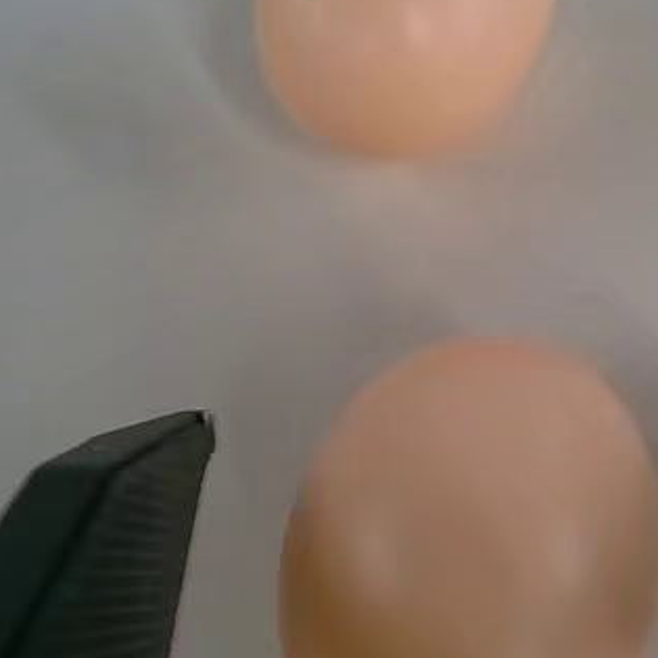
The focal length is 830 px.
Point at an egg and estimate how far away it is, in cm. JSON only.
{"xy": [475, 548], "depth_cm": 7.8}
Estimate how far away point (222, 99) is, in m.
0.129
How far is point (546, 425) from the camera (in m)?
0.085
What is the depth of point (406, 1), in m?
0.098
